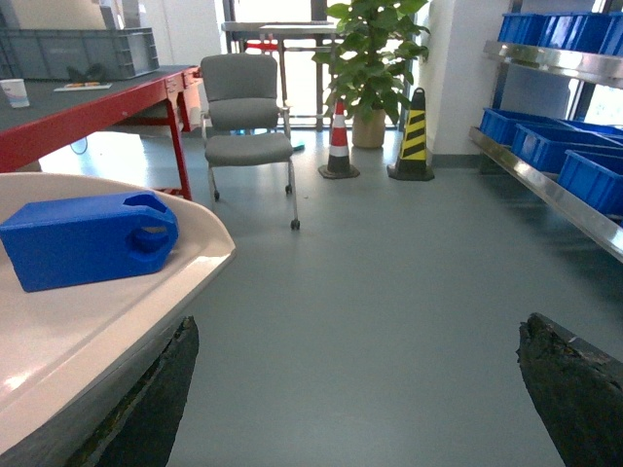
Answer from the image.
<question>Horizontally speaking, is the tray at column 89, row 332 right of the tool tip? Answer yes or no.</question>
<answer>No.</answer>
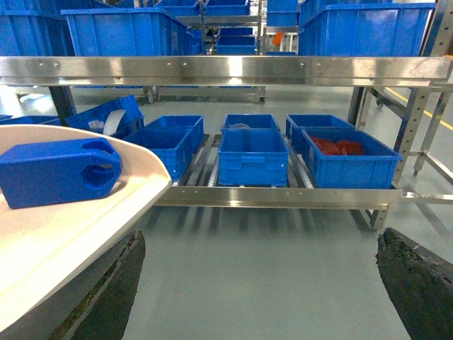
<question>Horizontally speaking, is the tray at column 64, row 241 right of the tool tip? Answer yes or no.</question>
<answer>No.</answer>
